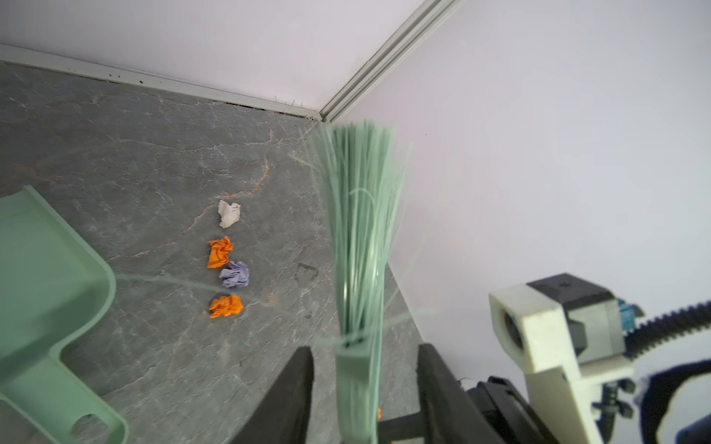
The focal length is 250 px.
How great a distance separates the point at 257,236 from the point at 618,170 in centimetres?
59.1

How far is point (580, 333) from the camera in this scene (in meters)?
0.112

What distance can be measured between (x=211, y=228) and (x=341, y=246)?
0.961 ft

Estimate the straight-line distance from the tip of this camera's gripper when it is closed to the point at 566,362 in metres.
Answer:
0.095

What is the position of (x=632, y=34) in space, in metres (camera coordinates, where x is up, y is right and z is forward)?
(0.260, 0.411, 0.376)

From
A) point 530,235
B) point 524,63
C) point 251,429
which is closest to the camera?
point 251,429

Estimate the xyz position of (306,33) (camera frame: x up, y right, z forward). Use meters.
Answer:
(0.296, -0.092, 0.426)

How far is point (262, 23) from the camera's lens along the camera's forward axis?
375 mm

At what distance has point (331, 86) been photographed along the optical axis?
590 millimetres

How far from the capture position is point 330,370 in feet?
1.211

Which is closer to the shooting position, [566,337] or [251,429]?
[251,429]

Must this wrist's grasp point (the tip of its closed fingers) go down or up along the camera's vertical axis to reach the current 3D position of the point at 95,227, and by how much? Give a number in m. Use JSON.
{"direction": "up", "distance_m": 0.043}

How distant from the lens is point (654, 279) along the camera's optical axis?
418mm

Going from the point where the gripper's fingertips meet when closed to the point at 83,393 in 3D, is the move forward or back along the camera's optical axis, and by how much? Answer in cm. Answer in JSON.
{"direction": "forward", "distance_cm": 8.4}

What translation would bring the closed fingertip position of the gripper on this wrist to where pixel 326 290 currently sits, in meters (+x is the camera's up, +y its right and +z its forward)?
(-0.062, -0.055, 0.326)

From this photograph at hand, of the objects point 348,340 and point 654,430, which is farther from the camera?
point 654,430

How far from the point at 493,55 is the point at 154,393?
0.662m

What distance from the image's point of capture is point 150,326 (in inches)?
9.56

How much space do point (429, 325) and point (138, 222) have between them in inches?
23.34

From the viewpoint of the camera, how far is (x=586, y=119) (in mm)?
422

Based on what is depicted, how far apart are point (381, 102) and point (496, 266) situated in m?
0.433

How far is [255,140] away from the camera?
1.413 feet

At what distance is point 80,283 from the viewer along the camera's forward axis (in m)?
0.218

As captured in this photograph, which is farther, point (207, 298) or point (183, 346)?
point (207, 298)

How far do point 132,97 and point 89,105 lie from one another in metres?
0.047

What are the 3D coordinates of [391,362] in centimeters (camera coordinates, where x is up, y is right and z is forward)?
(-25.3, 5.9, 47.1)

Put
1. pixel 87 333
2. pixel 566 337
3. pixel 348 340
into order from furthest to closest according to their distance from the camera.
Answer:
pixel 87 333, pixel 566 337, pixel 348 340
